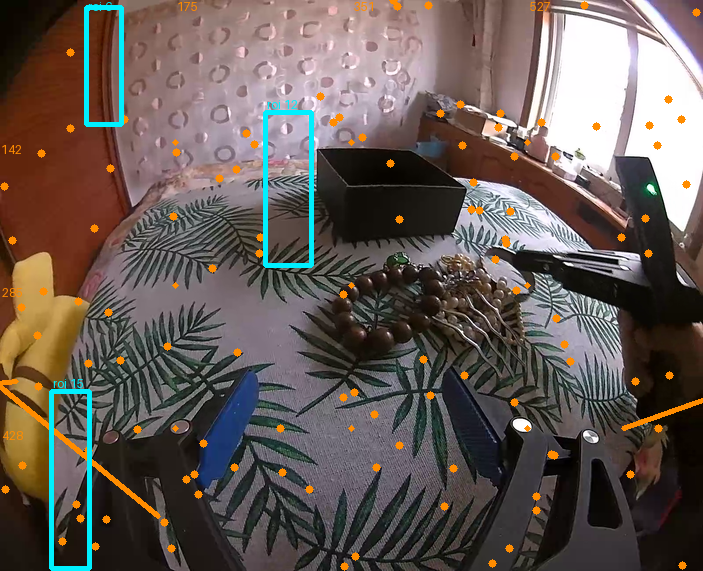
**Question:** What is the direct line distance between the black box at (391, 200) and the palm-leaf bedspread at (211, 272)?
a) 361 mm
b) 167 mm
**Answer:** b)

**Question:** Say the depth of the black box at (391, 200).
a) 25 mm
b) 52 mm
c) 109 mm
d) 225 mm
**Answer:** d)

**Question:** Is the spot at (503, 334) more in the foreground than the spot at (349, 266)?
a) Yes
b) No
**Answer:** a)

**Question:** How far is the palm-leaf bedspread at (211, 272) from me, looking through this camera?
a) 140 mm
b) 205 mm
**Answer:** b)

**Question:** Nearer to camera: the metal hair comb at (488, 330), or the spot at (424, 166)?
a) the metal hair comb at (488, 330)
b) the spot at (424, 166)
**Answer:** a)

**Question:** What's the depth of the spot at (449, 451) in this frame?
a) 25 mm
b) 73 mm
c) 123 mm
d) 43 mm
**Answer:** c)

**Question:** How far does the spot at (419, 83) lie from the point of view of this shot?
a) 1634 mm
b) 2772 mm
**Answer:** a)

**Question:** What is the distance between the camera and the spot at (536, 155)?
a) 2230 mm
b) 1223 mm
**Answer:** b)

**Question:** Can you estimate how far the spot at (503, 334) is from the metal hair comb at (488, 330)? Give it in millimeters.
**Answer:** 15 mm

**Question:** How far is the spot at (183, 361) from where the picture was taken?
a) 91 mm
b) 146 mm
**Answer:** b)

